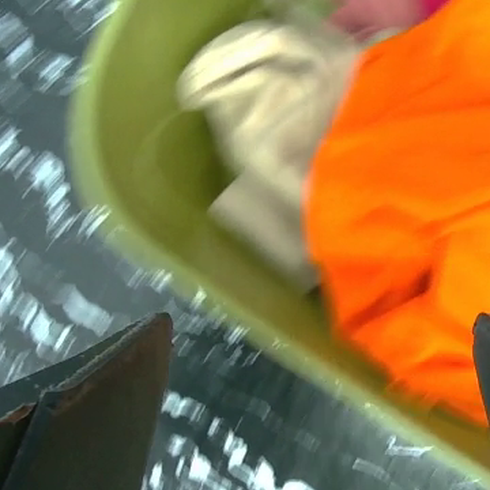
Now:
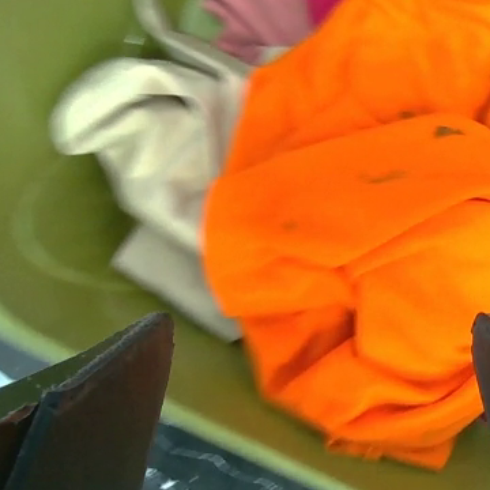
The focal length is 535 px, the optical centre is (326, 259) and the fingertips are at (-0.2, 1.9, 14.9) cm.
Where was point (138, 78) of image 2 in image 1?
[262, 42]
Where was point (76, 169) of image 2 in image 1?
[188, 122]
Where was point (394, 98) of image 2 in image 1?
out of view
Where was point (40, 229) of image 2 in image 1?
[156, 165]
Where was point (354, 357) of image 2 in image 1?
[426, 310]
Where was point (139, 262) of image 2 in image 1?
[238, 206]
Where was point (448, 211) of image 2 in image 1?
out of view
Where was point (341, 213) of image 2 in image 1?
[435, 179]
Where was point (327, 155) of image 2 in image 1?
[428, 127]
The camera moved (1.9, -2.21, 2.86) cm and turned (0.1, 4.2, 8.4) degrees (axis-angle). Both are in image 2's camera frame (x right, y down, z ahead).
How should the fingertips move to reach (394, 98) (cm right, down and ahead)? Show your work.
Same point in image 1: out of view, so can't triangulate
Depth by eye ≈ 22.5 cm
Right of the camera = (x − centre x) × depth / focal length = (394 − 326) × 22.5 / 535 = 2.9 cm
Down from the camera = (y − centre y) × depth / focal length = (98 − 259) × 22.5 / 535 = -6.8 cm
Offset = (right, down, depth) − fingertips = (2.9, -6.8, 22.5) − (-0.2, 1.9, 14.9) = (3.1, -8.7, 7.6) cm
Between the fingers? no
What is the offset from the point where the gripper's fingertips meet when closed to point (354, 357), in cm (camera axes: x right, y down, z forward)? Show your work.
Same point in image 1: (426, 310)
Lens distortion: small
With the camera's turn undone = (426, 310) rotated by (-0.1, -4.2, -8.4) degrees = (392, 298)
Parallax in y = 298 − 357 = -59 px
Pixels from centre = 298 − 259 = 39 px
Depth = (focal length × move down − pixels from centre × move ahead) / parallax = (535 × (-2.21) − 39 × 2.86) / (-59) = (-1182.35 − 111.54) / (-59) = -1293.89 / (-59) = 21.9 cm
Right of the camera = (x − centre x) × depth / focal length = (354 − 326) × 21.9 / 535 = 1.1 cm
Down from the camera = (y − centre y) × depth / focal length = (357 − 259) × 21.9 / 535 = 4.0 cm
Offset = (right, down, depth) − fingertips = (1.1, 4.0, 21.9) − (-0.2, 1.9, 14.9) = (1.3, 2.1, 7.0) cm
Between the fingers? no
